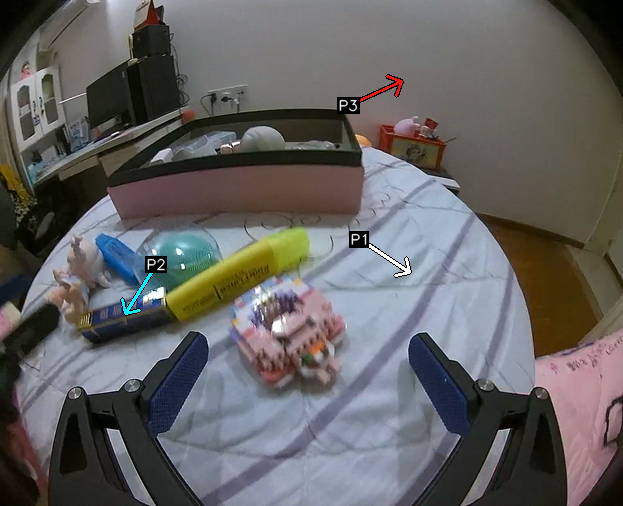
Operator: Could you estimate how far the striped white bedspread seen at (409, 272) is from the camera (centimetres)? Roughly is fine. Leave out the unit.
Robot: 16
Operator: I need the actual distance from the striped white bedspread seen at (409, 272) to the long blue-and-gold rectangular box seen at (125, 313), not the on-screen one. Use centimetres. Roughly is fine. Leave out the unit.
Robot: 19
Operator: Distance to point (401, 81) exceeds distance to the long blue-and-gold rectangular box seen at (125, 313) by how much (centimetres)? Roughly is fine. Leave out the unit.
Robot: 80
